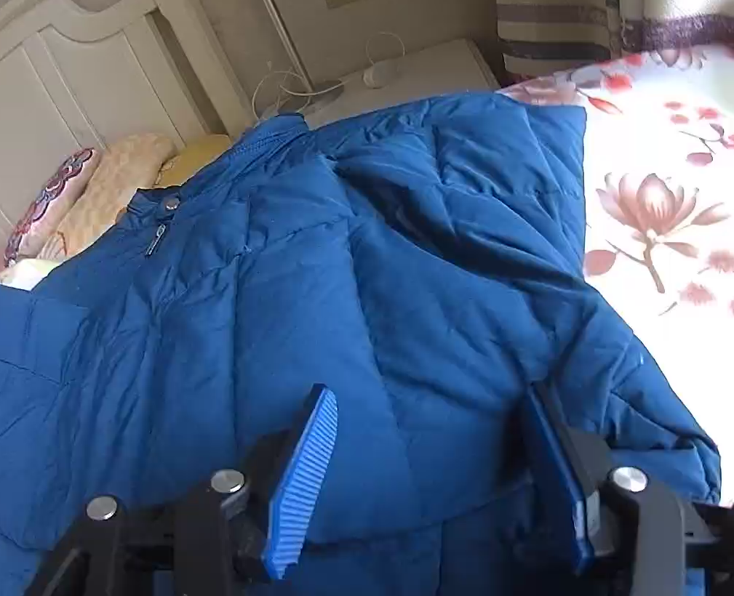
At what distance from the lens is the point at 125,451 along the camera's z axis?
15.2 centimetres

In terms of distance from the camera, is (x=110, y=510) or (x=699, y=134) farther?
(x=699, y=134)

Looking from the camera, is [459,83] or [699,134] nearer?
[699,134]

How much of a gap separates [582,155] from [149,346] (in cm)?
22.1

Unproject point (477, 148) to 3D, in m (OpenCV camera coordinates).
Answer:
(0.046, -0.064, 0.181)

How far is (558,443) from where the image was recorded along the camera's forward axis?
85 millimetres

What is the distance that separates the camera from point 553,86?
27.6 centimetres

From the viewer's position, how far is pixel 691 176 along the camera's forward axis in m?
0.173

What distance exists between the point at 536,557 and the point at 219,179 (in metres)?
0.294

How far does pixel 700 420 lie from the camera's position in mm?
109

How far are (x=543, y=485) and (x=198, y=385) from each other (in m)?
0.127

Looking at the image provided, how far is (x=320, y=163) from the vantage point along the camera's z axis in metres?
0.218

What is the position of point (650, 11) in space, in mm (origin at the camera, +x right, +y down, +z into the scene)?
(197, -210, 226)

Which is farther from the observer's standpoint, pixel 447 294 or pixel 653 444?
pixel 447 294

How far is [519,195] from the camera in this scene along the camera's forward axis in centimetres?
15.9

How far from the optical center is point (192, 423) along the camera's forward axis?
15.1cm

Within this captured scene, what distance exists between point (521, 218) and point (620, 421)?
8.0 centimetres

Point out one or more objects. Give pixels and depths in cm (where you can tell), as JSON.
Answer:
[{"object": "large blue padded jacket", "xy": [257, 330], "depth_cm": 16.6}, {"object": "white nightstand", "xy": [425, 72], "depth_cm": 76.3}, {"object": "white headboard", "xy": [46, 83]}]
